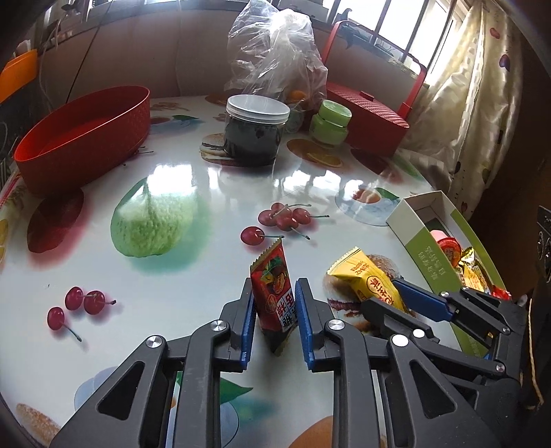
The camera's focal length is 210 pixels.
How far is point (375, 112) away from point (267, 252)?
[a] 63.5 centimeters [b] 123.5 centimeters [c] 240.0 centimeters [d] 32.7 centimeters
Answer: [d] 32.7 centimeters
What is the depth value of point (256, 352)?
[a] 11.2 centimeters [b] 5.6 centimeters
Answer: [a] 11.2 centimeters
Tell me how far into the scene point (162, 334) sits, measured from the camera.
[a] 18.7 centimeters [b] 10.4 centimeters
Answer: [b] 10.4 centimeters
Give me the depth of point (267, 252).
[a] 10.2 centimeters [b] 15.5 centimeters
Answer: [a] 10.2 centimeters
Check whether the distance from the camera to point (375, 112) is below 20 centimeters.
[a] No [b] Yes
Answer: [a] No
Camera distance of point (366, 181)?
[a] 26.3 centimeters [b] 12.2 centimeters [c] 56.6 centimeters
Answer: [a] 26.3 centimeters
